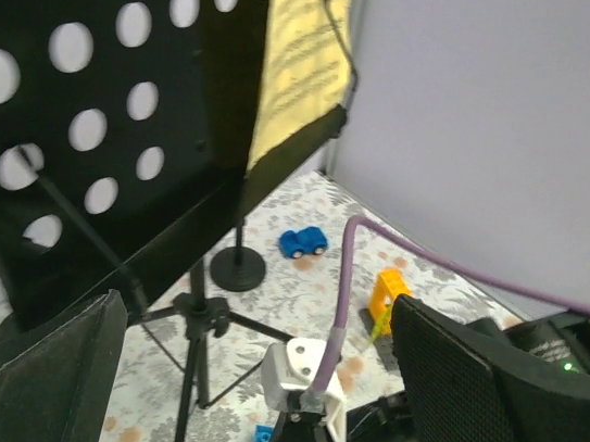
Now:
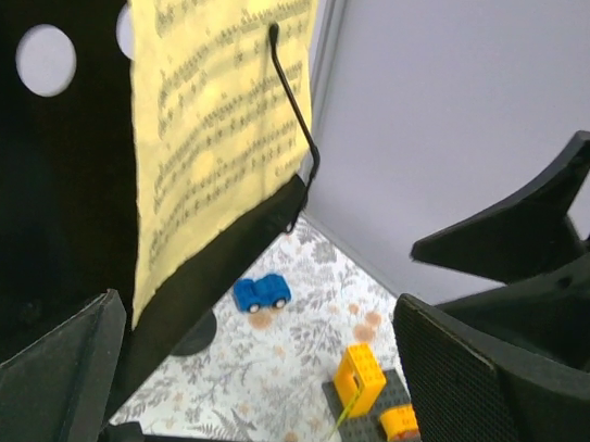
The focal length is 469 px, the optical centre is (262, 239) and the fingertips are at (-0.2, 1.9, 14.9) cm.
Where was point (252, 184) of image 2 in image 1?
[311, 103]
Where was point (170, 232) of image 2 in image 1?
[264, 122]
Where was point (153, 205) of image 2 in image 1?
[263, 89]
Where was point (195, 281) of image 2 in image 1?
[276, 161]
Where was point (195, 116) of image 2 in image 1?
[284, 40]
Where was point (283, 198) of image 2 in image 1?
[328, 122]
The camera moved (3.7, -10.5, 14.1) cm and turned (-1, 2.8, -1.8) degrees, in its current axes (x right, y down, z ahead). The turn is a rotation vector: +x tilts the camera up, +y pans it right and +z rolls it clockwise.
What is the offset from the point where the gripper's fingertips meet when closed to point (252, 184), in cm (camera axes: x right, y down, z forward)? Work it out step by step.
In image 1: (311, 103)
Lens distortion: small
Corrected for the turn = (311, 103) rotated by (1, -2.8, 1.8) degrees = (293, 96)
Parallax in y = 96 − 184 = -88 px
Pixels from centre = 96 − 239 = -143 px
Depth = (focal length × move down − pixels from centre × move ahead) / parallax = (469 × (-10.5) − (-143) × 14.1) / (-88) = (-4924.5 − (-2016.3)) / (-88) = -2908.2 / (-88) = 33.0 cm
Right of the camera = (x − centre x) × depth / focal length = (252 − 262) × 33.0 / 469 = -0.7 cm
Down from the camera = (y − centre y) × depth / focal length = (184 − 239) × 33.0 / 469 = -3.9 cm
From the fingertips = (right, down, depth) − fingertips = (-0.7, -3.9, 33.0) − (-0.2, 1.9, 14.9) = (-0.5, -5.8, 18.1) cm
Is that point where the fingertips would close? no
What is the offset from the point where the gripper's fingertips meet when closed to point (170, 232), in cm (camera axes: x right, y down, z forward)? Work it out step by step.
In image 1: (264, 122)
Lens distortion: small
Corrected for the turn = (264, 122) rotated by (1, -2.8, 1.8) degrees = (245, 113)
Parallax in y = 113 − 232 = -119 px
Pixels from centre = 113 − 239 = -126 px
Depth = (focal length × move down − pixels from centre × move ahead) / parallax = (469 × (-10.5) − (-126) × 14.1) / (-119) = (-4924.5 − (-1776.6)) / (-119) = -3147.9 / (-119) = 26.5 cm
Right of the camera = (x − centre x) × depth / focal length = (170 − 262) × 26.5 / 469 = -5.2 cm
Down from the camera = (y − centre y) × depth / focal length = (232 − 239) × 26.5 / 469 = -0.4 cm
From the fingertips = (right, down, depth) − fingertips = (-5.2, -0.4, 26.5) − (-0.2, 1.9, 14.9) = (-5.0, -2.3, 11.6) cm
Is that point where the fingertips would close? no
